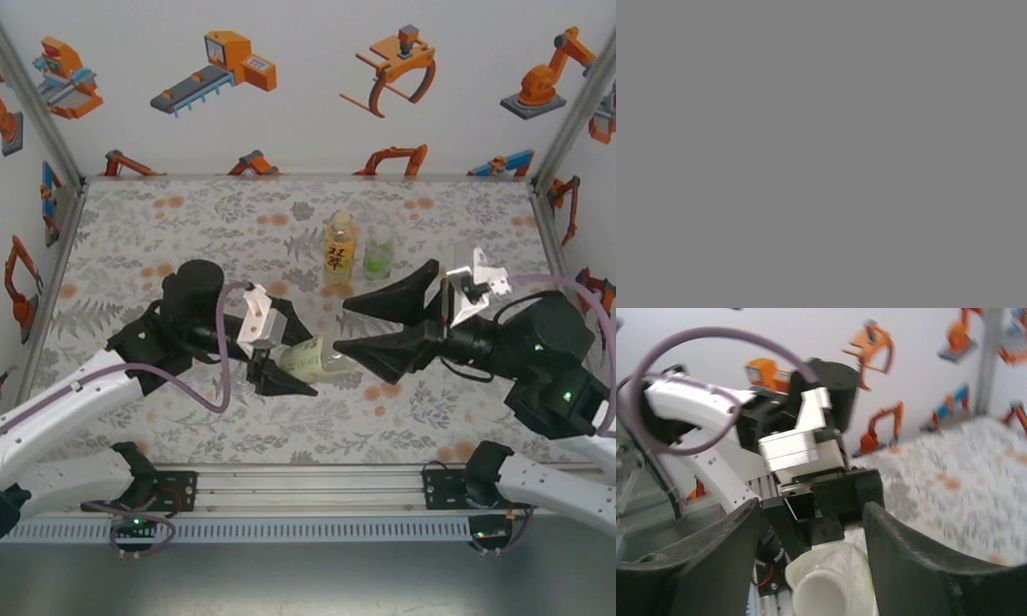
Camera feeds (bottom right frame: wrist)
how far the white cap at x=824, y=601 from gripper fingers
approx 4.9 centimeters
